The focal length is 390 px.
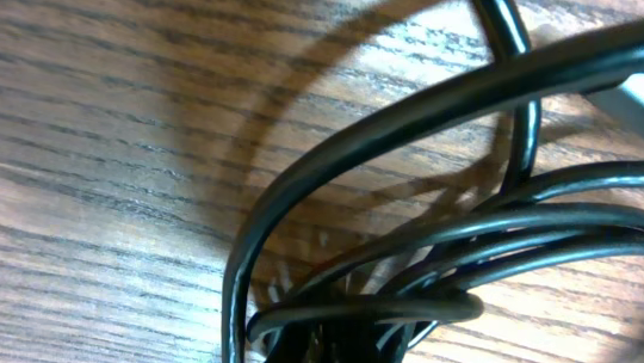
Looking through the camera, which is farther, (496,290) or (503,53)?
(496,290)

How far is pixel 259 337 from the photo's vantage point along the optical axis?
0.097 meters

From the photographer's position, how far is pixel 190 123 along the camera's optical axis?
7.2 centimetres

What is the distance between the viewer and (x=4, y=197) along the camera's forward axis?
0.076 meters

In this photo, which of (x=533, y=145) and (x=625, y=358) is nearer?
(x=533, y=145)

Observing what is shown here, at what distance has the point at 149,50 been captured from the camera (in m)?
0.065

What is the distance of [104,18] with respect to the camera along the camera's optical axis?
0.205 ft

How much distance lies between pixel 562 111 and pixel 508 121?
1.1 centimetres

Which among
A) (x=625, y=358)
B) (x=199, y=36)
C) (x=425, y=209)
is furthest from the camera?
(x=625, y=358)

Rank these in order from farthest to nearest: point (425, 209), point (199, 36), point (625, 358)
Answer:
point (625, 358) → point (425, 209) → point (199, 36)

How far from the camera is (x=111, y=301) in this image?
0.300 feet

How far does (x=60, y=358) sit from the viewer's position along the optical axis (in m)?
0.099

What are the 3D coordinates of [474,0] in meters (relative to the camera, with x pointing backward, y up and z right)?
(-0.065, 0.031, 0.026)

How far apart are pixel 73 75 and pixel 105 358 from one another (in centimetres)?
7.3

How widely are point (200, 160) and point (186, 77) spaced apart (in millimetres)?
16

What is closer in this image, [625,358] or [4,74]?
[4,74]

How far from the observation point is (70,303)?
9.1 cm

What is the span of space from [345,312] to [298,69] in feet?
0.159

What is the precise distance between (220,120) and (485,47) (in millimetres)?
51

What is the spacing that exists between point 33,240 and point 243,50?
60 millimetres

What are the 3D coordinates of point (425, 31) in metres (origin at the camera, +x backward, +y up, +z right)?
(-0.068, 0.027, 0.018)

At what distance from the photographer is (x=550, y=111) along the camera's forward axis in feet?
0.254

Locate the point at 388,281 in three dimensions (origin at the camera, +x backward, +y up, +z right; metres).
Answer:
(-0.090, -0.023, 0.015)
